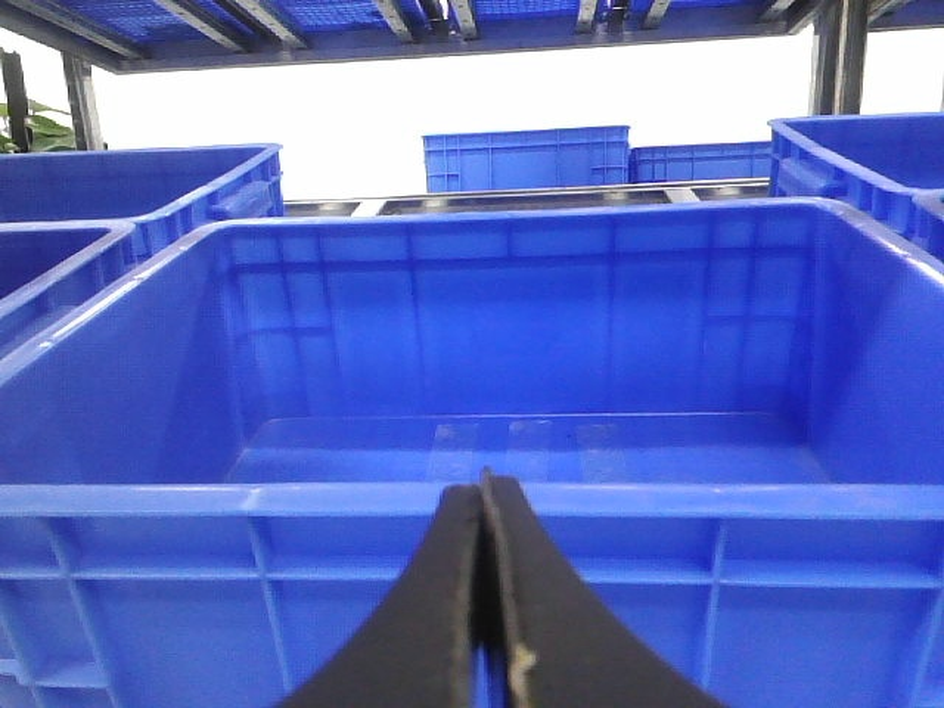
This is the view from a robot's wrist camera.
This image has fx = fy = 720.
Query: Operator check: the large deep blue plastic crate @ (705, 382) left or right of TCP?
Result: right
Query: Along the approach vector, what's the offset from the TCP to the large deep blue plastic crate @ (705, 382)? Roughly is fine.
Result: 39 centimeters
